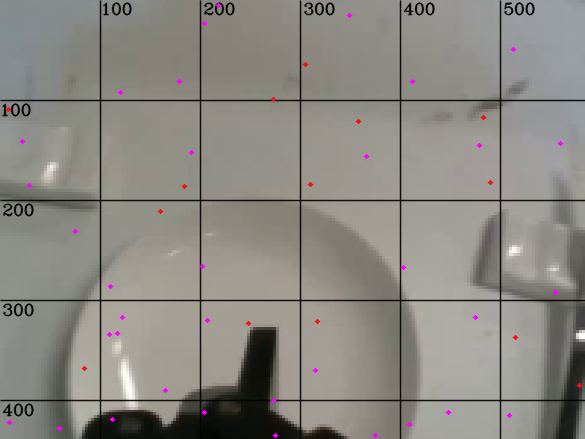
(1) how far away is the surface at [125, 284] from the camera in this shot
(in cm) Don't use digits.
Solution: forty-one centimetres
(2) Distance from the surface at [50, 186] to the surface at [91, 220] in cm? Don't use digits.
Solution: three centimetres
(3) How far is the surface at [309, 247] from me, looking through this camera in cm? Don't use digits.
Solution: forty-three centimetres
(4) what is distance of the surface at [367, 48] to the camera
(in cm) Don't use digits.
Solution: forty-eight centimetres
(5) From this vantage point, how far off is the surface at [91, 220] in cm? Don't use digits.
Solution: forty-three centimetres
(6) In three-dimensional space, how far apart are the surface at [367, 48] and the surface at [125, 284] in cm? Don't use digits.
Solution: twenty-one centimetres
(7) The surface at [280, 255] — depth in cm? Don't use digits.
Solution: forty-three centimetres
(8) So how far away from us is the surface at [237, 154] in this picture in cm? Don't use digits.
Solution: forty-five centimetres
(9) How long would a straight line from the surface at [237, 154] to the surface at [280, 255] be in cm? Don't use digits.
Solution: seven centimetres
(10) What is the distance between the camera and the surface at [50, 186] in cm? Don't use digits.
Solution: forty-one centimetres
